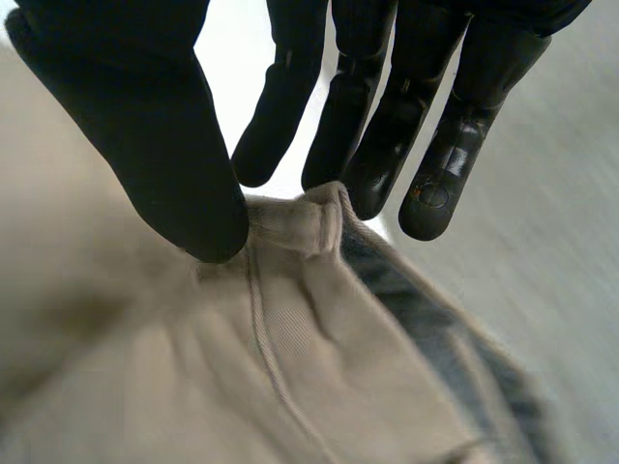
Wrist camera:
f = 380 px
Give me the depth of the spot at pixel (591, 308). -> 51.2 centimetres
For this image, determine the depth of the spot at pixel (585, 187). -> 52.6 centimetres
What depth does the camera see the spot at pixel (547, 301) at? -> 54.1 centimetres
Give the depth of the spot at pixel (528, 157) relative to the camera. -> 56.9 centimetres
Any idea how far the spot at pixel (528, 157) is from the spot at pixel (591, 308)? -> 23.0 centimetres
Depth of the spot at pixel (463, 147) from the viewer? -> 11.8 centimetres
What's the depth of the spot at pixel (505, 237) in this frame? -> 57.9 centimetres
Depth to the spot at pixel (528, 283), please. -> 55.7 centimetres
